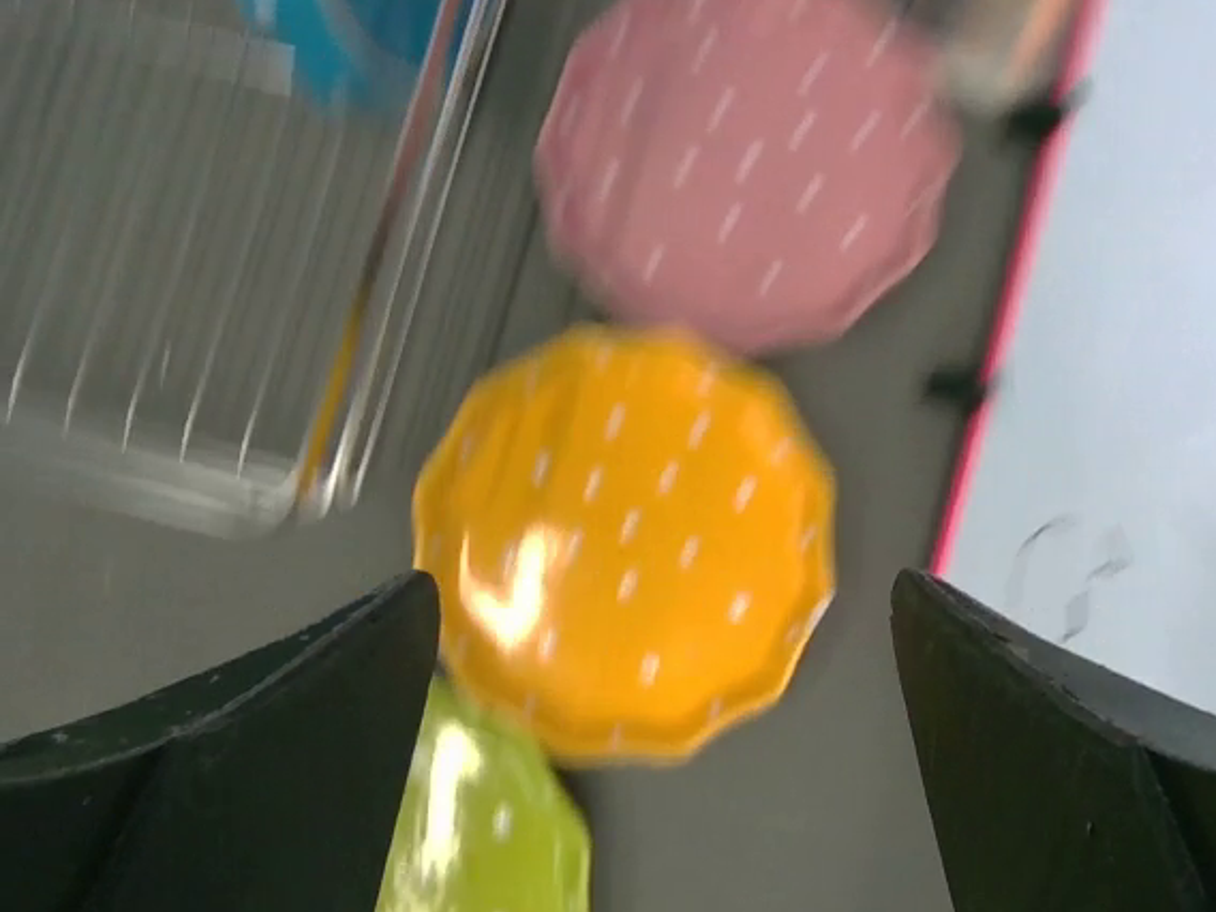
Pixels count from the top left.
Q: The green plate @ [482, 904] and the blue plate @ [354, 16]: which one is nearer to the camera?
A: The blue plate.
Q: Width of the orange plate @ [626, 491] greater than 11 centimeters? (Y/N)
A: Y.
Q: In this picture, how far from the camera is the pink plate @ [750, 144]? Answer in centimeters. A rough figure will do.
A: Roughly 42 centimeters.
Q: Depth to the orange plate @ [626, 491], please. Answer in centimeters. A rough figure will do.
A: Roughly 40 centimeters.
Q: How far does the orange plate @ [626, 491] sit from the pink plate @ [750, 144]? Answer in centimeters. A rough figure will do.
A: Roughly 18 centimeters.
